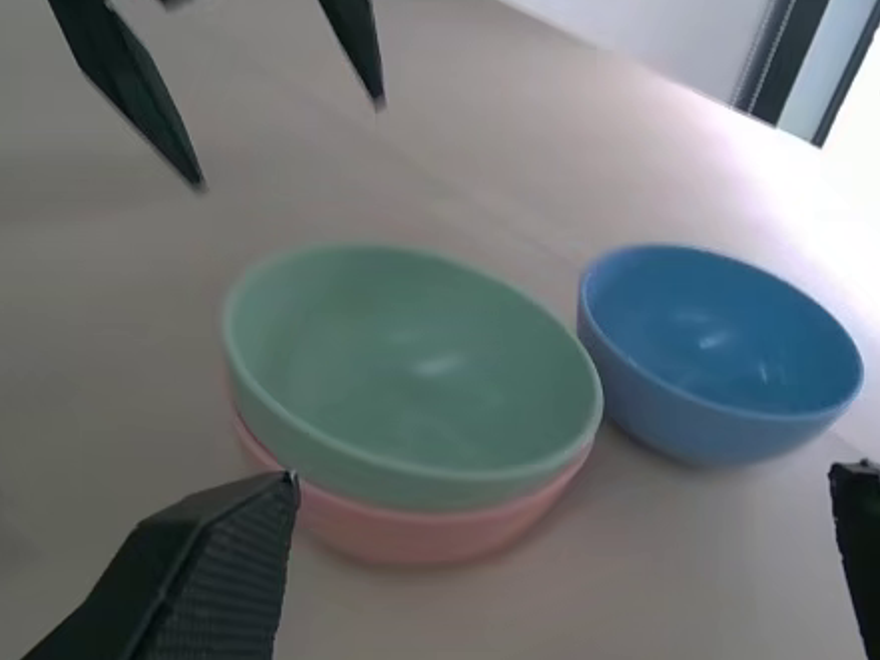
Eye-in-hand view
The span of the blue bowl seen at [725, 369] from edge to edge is 11.8 centimeters.
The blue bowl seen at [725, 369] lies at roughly 38.0 centimeters from the camera.
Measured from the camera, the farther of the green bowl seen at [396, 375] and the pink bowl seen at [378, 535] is the green bowl.
